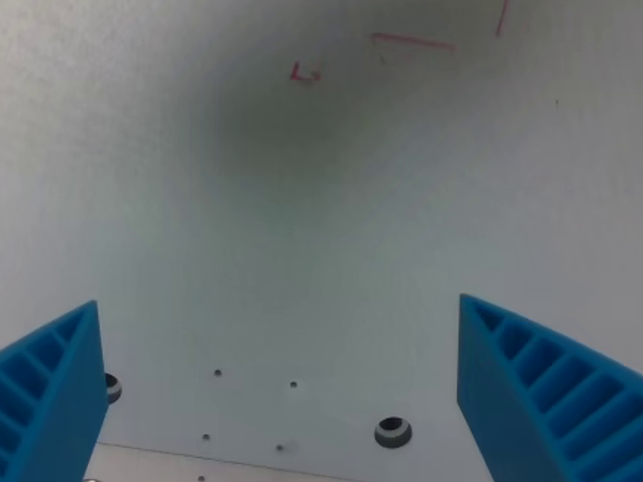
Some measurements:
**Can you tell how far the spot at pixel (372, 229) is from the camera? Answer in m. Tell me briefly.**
0.385m or so.

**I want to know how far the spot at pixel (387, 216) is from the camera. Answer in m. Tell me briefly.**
Looks like 0.384m.

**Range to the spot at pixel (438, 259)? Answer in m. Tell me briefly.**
0.391m.

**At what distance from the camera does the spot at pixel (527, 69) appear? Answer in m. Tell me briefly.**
0.365m from the camera.

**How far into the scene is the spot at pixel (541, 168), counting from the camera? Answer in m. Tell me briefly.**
0.380m, roughly.

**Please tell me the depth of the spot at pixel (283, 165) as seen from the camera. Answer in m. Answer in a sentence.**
I'd estimate 0.374m.

